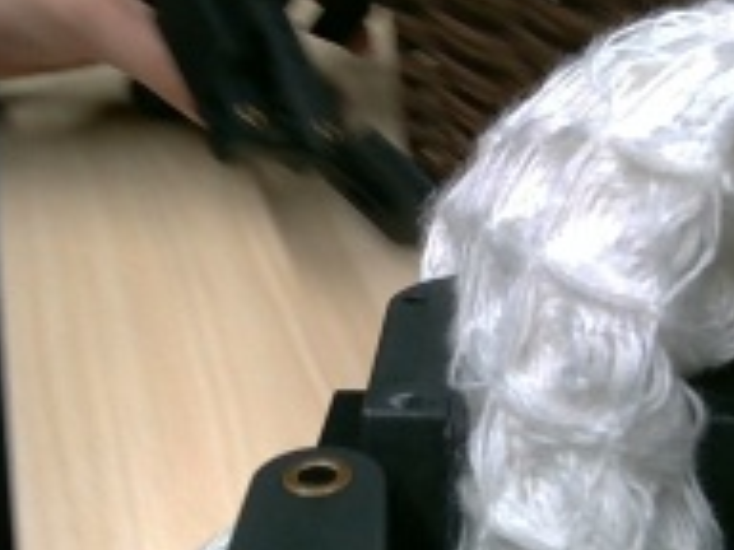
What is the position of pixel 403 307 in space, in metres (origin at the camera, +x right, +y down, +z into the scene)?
(0.005, 0.004, 0.097)

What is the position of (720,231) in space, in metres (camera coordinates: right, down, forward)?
(0.031, -0.004, 0.070)

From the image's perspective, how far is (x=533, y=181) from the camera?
0.078m

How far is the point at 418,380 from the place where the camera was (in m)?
0.082

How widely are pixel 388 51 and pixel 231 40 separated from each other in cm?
12.4

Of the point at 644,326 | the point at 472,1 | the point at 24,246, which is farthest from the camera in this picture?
the point at 24,246

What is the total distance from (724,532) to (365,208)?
18.5 centimetres

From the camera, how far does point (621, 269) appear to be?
0.070 meters

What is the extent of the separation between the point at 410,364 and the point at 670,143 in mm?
34

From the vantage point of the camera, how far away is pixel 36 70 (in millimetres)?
281

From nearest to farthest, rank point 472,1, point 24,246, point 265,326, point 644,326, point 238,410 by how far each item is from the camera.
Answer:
point 644,326, point 472,1, point 238,410, point 265,326, point 24,246

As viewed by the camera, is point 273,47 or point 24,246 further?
point 24,246

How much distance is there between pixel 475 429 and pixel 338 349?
0.163 metres

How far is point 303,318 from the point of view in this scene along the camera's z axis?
0.248 meters

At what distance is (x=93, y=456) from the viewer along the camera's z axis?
225 mm

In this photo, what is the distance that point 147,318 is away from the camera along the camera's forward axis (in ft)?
0.844

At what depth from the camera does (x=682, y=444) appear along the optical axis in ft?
0.230

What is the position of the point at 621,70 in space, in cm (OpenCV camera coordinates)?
(2.4, -1.9, 7.5)

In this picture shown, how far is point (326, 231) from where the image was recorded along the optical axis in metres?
0.274

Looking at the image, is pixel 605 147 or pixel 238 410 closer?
pixel 605 147

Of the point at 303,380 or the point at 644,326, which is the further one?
the point at 303,380

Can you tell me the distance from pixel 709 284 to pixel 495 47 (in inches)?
5.25

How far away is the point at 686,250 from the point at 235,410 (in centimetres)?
17.5
